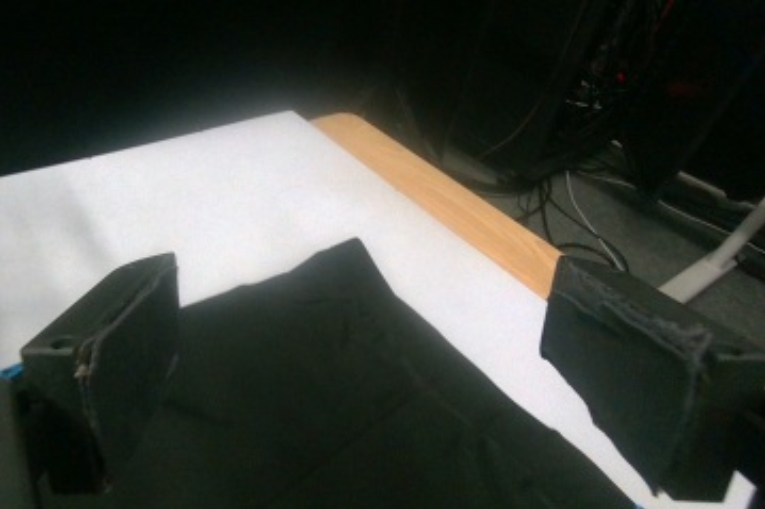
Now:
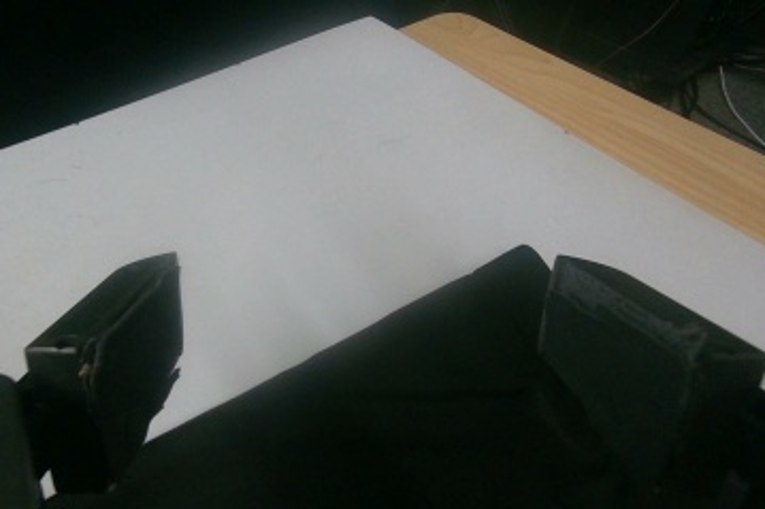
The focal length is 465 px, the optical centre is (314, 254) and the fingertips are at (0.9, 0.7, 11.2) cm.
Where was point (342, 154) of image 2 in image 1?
[264, 192]
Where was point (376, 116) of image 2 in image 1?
[287, 172]
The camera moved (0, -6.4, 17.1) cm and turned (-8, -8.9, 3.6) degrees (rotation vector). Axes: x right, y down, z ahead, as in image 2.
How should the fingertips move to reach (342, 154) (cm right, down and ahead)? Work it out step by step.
Same point in image 1: (264, 192)
Lens distortion: small
Corrected for the turn = (264, 192) rotated by (8, 8.9, -3.6) degrees = (330, 126)
Parallax in y = 126 − 154 = -28 px
Pixels from centre = 126 − 254 = -128 px
Depth = (focal length × move down − pixels from centre × move ahead) / parallax = (465 × (-6.4) − (-128) × 17.1) / (-28) = (-2976 − (-2188.8)) / (-28) = -787.2 / (-28) = 28.1 cm
Right of the camera = (x − centre x) × depth / focal length = (342 − 314) × 28.1 / 465 = 1.7 cm
Down from the camera = (y − centre y) × depth / focal length = (154 − 254) × 28.1 / 465 = -6.0 cm
Offset = (right, down, depth) − fingertips = (1.7, -6.0, 28.1) − (0.9, 0.7, 11.2) = (0.8, -6.7, 16.9) cm
Between the fingers? no
